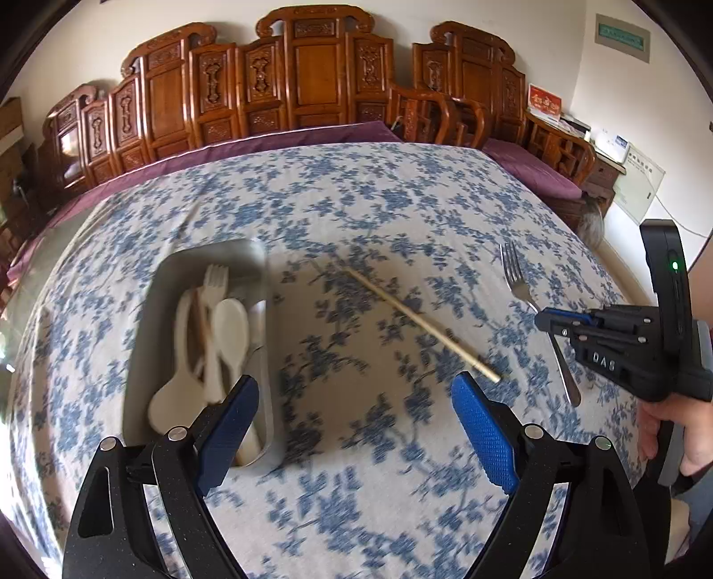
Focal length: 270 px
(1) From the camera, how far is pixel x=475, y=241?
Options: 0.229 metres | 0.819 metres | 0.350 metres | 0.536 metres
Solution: 0.350 metres
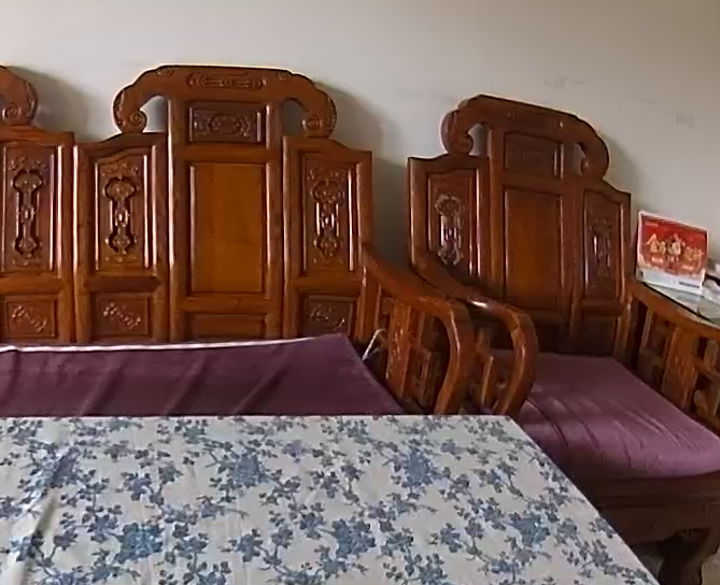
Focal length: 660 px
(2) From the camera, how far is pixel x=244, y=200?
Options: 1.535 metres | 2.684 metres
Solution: 1.535 metres
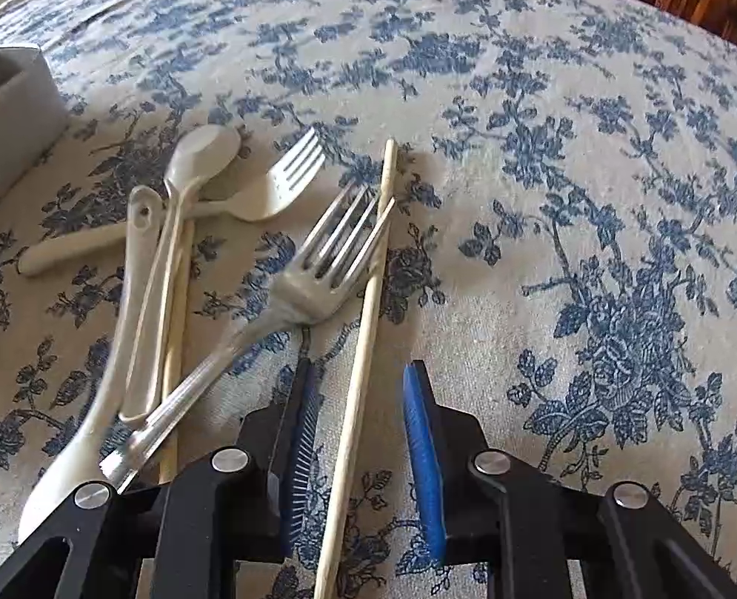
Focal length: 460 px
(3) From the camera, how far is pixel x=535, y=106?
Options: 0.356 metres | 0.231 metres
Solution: 0.231 metres
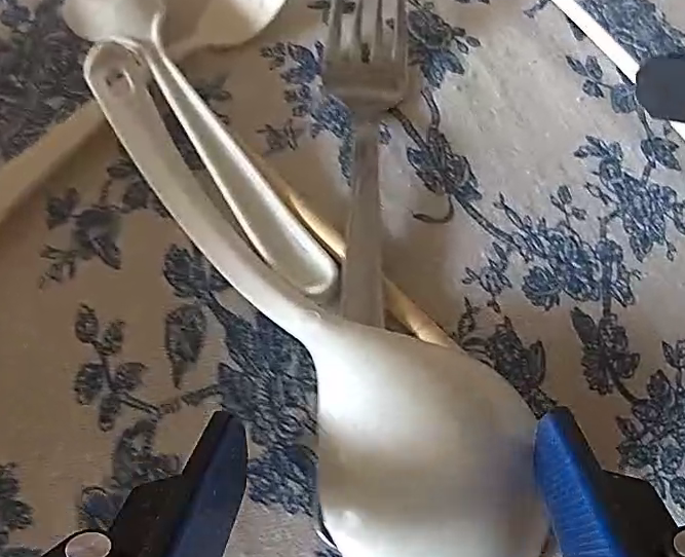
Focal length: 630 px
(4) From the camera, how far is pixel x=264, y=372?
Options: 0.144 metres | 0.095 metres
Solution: 0.144 metres
